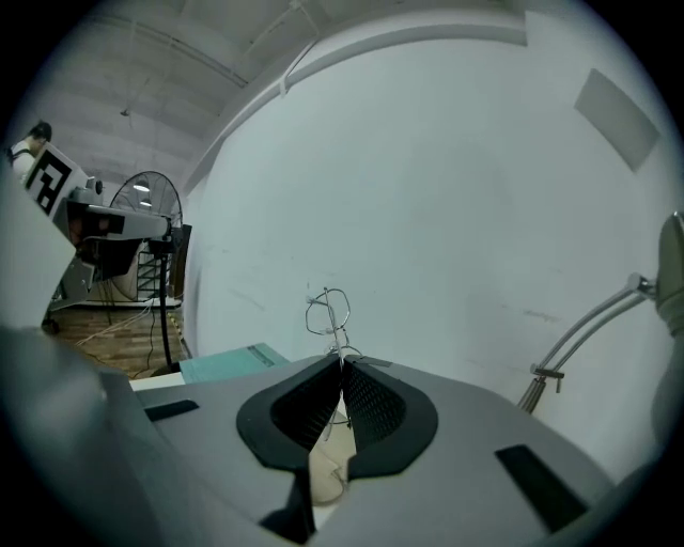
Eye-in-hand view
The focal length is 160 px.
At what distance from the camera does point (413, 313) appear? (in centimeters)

Roughly 25.7 cm.

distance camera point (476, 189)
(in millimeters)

Roughly 216 mm.

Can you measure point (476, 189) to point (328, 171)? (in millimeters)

Roughly 335 mm.

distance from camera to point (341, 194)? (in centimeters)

Roughly 35.0 cm.

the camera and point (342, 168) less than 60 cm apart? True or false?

True.

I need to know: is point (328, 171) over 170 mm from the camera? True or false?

True.

